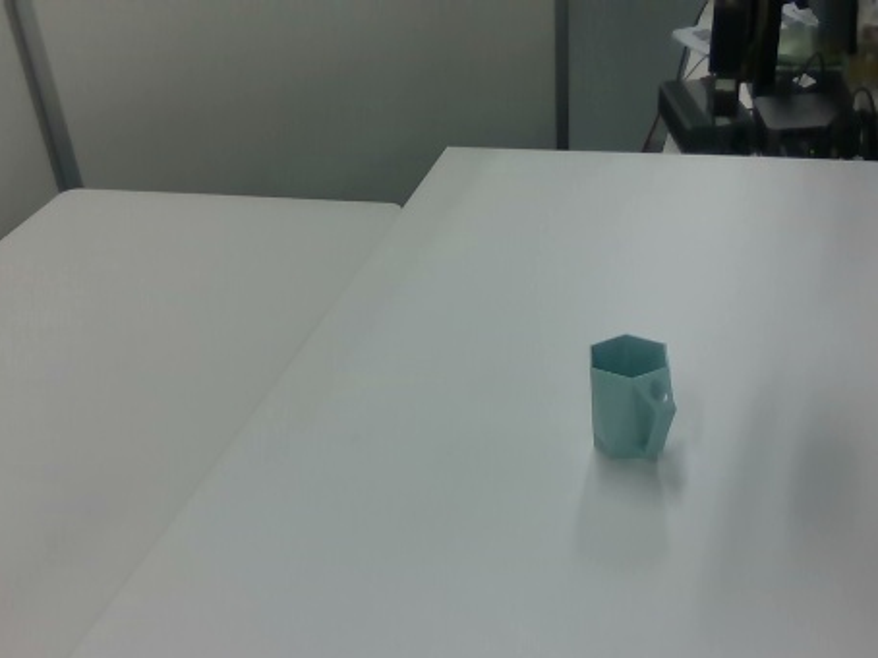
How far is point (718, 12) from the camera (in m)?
0.98
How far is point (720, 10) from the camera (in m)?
0.98
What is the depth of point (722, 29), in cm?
98.3
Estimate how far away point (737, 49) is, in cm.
98.5
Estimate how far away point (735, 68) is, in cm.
99.3
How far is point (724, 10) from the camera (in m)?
0.98
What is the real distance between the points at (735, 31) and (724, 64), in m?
0.03
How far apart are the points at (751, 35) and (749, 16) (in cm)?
2.0
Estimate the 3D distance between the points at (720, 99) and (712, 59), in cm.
4.4
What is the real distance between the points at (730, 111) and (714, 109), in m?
0.01
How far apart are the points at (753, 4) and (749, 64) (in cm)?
9.7
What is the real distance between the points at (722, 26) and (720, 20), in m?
0.006
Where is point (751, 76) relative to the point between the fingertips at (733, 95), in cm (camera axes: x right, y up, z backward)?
2.4, 2.6, -2.6
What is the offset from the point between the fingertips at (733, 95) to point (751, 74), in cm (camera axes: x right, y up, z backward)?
2.4, 2.8, -2.5
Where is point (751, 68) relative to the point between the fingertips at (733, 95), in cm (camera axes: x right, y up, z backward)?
2.3, 3.2, -2.2
